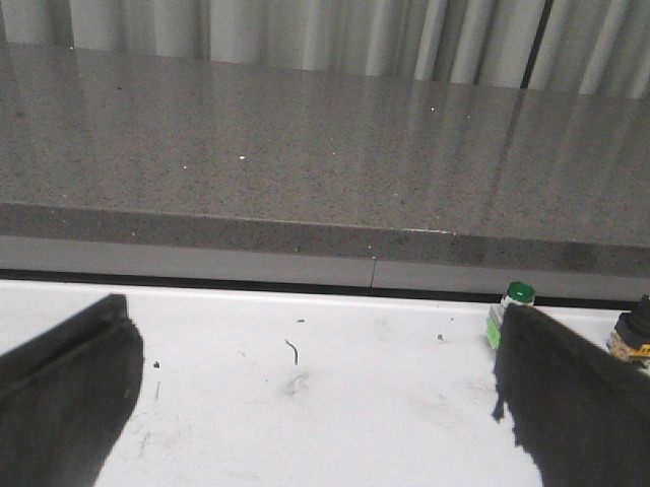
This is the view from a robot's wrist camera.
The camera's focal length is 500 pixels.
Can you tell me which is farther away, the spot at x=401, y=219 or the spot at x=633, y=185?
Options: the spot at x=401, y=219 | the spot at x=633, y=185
the spot at x=633, y=185

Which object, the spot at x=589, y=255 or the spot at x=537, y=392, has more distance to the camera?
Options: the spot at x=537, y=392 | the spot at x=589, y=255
the spot at x=589, y=255

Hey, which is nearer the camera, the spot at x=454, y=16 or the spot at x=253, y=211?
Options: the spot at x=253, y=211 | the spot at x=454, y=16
the spot at x=253, y=211

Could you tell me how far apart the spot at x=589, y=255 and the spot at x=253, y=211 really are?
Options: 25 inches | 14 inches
14 inches

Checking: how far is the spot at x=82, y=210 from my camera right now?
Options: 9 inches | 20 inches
20 inches

